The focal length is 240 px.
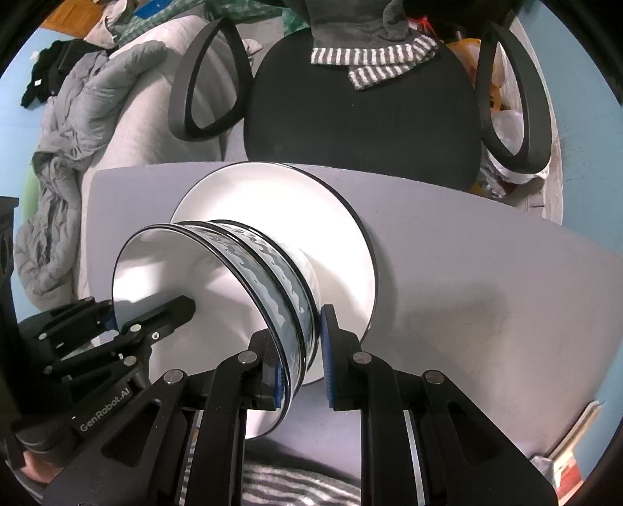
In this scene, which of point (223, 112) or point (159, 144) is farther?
point (223, 112)

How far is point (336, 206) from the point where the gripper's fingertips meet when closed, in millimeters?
76

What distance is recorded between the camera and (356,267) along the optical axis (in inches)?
6.05

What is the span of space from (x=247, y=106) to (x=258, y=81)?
64 millimetres

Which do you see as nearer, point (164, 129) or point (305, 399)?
point (305, 399)

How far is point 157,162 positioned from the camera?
2.029 ft

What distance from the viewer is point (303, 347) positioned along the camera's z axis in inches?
3.73

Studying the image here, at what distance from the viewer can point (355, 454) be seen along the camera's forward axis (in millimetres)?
209

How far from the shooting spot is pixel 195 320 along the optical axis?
0.144m

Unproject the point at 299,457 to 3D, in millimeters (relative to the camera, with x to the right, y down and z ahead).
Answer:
(-2, 274, 233)

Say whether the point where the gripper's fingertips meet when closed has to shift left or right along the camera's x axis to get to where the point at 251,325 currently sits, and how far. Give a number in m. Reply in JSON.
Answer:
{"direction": "left", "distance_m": 0.033}

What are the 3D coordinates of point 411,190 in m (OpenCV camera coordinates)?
(0.085, -0.047, 0.166)

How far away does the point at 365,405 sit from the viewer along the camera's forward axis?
0.065 metres

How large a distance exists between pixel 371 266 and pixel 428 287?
0.064 meters

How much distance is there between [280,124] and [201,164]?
25.2 centimetres

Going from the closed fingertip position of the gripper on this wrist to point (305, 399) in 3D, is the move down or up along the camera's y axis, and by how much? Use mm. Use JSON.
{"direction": "down", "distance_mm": 116}

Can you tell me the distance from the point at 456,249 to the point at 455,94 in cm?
36.4

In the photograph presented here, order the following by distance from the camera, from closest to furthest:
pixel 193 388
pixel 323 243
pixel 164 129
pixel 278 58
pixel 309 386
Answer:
1. pixel 193 388
2. pixel 323 243
3. pixel 309 386
4. pixel 278 58
5. pixel 164 129

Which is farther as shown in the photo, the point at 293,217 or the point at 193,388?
the point at 293,217

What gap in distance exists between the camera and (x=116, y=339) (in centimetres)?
8.4

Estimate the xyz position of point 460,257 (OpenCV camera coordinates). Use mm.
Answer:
(126, 4, 160)

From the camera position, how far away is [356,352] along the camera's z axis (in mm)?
85

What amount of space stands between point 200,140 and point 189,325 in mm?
332

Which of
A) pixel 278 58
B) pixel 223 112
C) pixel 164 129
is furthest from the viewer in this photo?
pixel 223 112

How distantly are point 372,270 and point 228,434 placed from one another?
12.6cm

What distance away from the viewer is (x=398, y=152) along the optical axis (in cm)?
36.1

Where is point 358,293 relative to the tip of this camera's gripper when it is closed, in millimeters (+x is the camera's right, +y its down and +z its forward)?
(37, -9, 26)
